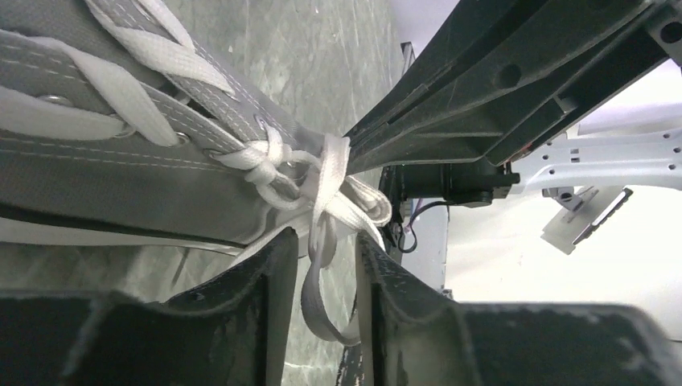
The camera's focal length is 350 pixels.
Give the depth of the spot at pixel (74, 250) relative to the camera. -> 122 mm.
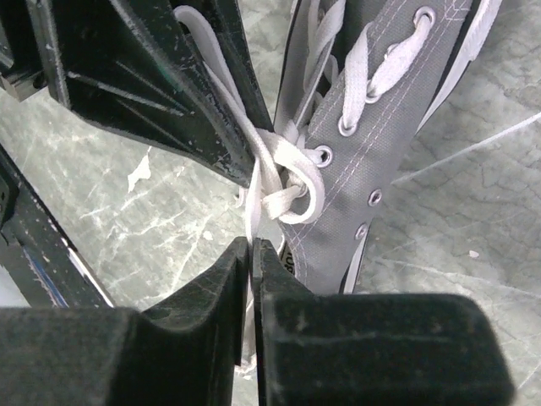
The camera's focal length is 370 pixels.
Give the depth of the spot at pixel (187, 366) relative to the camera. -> 53 mm.
